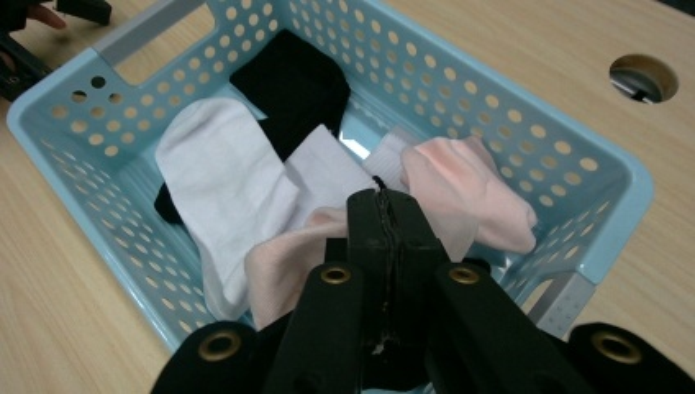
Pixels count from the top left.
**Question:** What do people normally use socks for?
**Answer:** They wear them on their feet to keep them warm and comfortable inside shoes.

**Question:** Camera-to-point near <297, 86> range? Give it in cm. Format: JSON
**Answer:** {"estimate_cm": 29.3}

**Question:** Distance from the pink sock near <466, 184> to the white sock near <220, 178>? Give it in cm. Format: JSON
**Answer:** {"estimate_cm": 16.9}

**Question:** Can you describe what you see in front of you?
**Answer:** I see my black gripper over a light blue plastic basket holding white, pink and black socks, on a light wood-look table.

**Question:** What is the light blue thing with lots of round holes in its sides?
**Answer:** A plastic basket

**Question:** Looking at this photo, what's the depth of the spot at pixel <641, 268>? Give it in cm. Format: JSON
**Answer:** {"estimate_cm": 22.8}

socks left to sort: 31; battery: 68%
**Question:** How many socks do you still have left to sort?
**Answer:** I have 31 socks left to sort.

